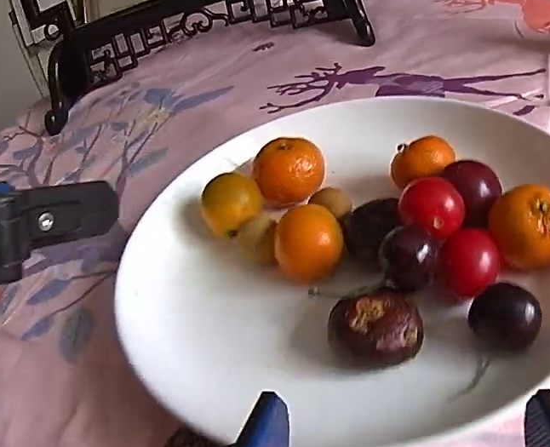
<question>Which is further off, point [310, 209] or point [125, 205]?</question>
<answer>Point [125, 205]</answer>
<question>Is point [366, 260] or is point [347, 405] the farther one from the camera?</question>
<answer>Point [366, 260]</answer>
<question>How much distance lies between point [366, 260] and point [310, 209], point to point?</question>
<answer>0.037 m</answer>
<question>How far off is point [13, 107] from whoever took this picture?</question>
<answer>1.430 m</answer>
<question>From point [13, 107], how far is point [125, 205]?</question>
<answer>1.298 m</answer>
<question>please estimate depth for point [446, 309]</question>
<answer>0.230 m</answer>
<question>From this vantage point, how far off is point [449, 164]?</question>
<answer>0.260 m</answer>
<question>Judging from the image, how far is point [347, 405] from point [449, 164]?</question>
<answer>0.134 m</answer>
